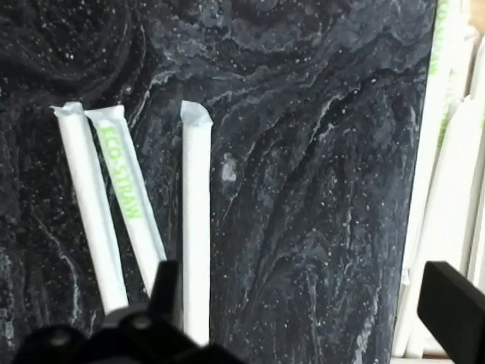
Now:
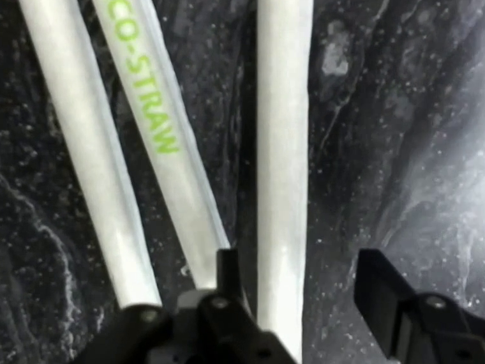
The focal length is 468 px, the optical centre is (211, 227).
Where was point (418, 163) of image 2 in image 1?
[279, 233]
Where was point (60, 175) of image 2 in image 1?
[76, 226]
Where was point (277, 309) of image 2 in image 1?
[193, 314]
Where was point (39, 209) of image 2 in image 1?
[62, 246]
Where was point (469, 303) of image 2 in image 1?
[318, 323]
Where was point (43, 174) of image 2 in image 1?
[66, 225]
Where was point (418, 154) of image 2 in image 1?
[279, 228]
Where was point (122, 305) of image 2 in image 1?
[105, 310]
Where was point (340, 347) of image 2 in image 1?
[241, 347]
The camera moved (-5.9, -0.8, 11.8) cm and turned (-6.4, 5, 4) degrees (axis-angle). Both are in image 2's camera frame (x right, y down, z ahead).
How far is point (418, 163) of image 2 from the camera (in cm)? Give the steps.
Same point in image 1: (279, 233)
Lens distortion: small
Without the rotation = (279, 233) rotated by (6.4, -5, -4) degrees = (236, 177)
Disparity in x = 236 - 418 = -182 px
Pixels from centre = 236 - 211 = 25 px
Depth = (focal length × move right - pixels from centre × move ahead) / disparity = (468 × (-5.9) - 25 × 11.8) / (-182) = (-2761.2 - 295) / (-182) = -3056.2 / (-182) = 16.8 cm
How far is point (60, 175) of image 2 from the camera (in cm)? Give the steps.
Same point in image 1: (76, 226)
Lens distortion: small
Without the rotation = (76, 226) rotated by (6.4, -5, -4) degrees = (28, 184)
Disparity in x = 28 - 60 = -32 px
Pixels from centre = 28 - 211 = -183 px
Depth = (focal length × move right - pixels from centre × move ahead) / disparity = (468 × (-5.9) - (-183) × 11.8) / (-32) = (-2761.2 - (-2159.4)) / (-32) = -601.8 / (-32) = 18.8 cm
